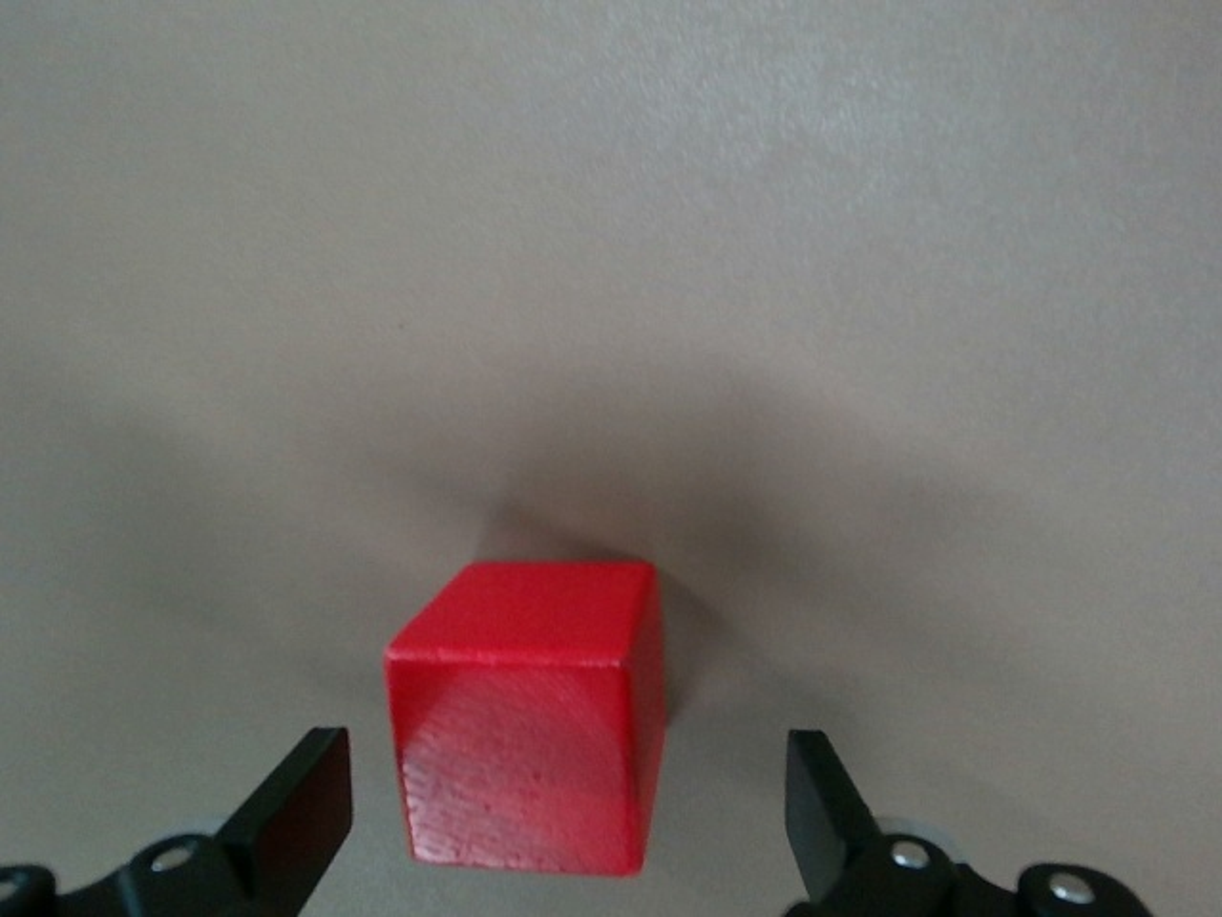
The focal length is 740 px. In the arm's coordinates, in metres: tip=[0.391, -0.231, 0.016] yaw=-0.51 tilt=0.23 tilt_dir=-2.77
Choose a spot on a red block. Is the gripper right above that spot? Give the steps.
Red block: at (529, 734)
Going straight down, the gripper lands at: (570, 746)
Gap right in the image ~ -0.001 m
Gap up in the image ~ 0.021 m
Image right, in the arm's axes = (cos(yaw), sin(yaw)) = (cos(-0.51), sin(-0.51)) = (0.873, -0.488)
Image up, in the arm's axes = (-sin(yaw), cos(yaw)) = (0.488, 0.873)
Move = gap right * image right + gap up * image up = -0.001 * (0.873, -0.488) + 0.021 * (0.488, 0.873) = (0.009, 0.019) m
Target = tip + move = (0.391, -0.231) + (0.009, 0.019) = (0.400, -0.212) m
Distance to move = sqrt(0.009**2 + 0.019**2) = 0.021 m
Lined up (within 0.02 m)? 0.021 >= 0.02, so no
